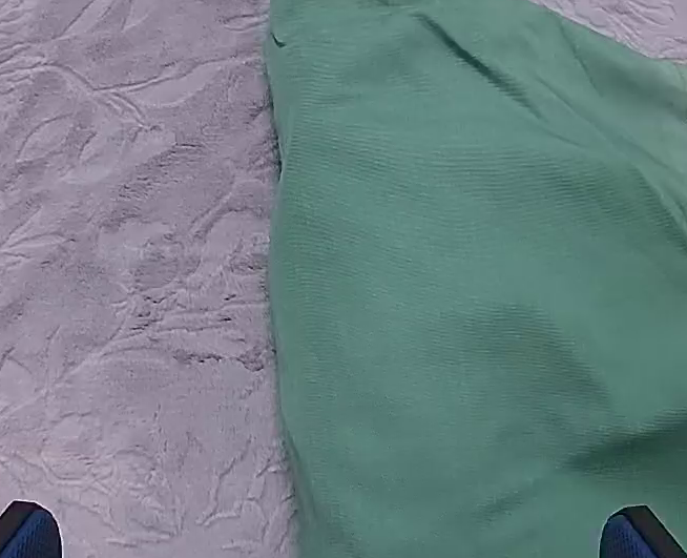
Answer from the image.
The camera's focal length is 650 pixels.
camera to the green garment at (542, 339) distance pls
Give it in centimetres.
Around 19.1 centimetres.

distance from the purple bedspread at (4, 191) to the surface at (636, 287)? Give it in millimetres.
Somewhere around 256 millimetres.

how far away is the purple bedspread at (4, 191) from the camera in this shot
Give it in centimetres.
25.9 centimetres, roughly.

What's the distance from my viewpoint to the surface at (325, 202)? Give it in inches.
8.2 inches or so.

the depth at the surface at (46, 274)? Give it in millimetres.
Roughly 247 millimetres.

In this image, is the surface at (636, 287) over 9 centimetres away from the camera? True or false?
true

